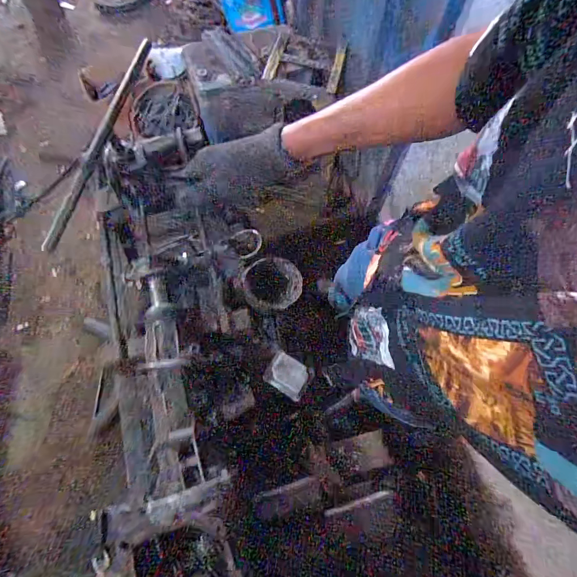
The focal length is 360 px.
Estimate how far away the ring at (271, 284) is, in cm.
78.0
